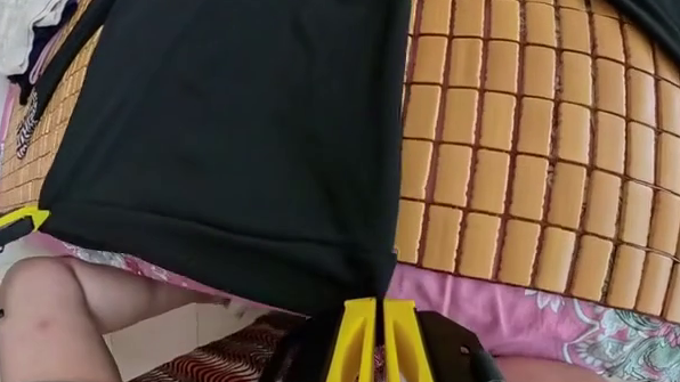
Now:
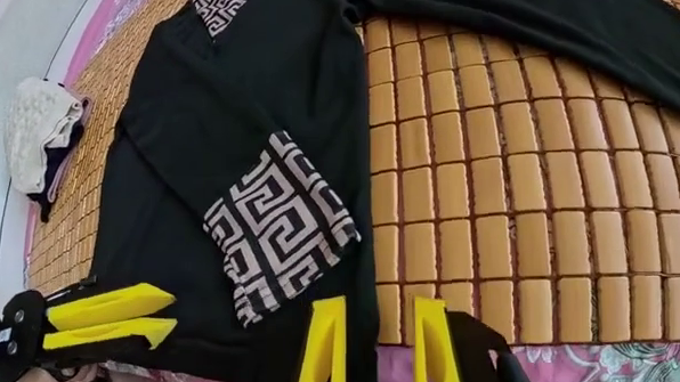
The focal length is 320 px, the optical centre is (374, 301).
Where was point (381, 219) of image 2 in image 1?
[415, 132]
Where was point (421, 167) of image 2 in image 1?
[468, 88]
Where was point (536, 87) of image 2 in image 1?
[601, 45]
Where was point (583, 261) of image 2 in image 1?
[610, 225]
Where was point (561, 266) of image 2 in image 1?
[589, 223]
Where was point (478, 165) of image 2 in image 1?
[529, 103]
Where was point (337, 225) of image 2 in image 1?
moved
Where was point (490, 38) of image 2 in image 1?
out of view
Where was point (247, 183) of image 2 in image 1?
moved
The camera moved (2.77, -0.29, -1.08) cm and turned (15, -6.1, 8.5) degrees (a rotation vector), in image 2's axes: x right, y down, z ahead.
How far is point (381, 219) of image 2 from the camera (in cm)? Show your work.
Same point in image 1: (415, 132)
Lens distortion: too large to triangulate
Depth by eye ≈ 20.0 cm
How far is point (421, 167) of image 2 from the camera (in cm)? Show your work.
Same point in image 1: (468, 88)
Lens distortion: too large to triangulate
Depth by eye ≈ 19.2 cm
